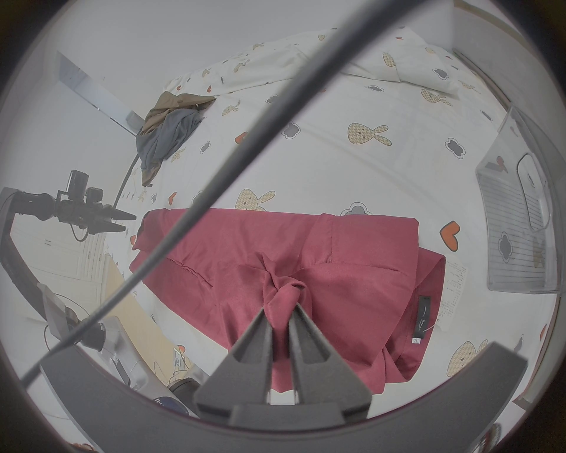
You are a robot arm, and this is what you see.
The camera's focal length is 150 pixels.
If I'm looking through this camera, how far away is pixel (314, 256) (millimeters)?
172 mm
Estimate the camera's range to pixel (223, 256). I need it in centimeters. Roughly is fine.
24 cm
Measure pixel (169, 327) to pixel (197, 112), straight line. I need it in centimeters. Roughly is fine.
78 cm
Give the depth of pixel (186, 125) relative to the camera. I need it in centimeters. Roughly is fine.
47 cm
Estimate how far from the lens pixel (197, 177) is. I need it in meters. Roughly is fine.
0.37 m
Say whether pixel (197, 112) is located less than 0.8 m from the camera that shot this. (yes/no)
Yes
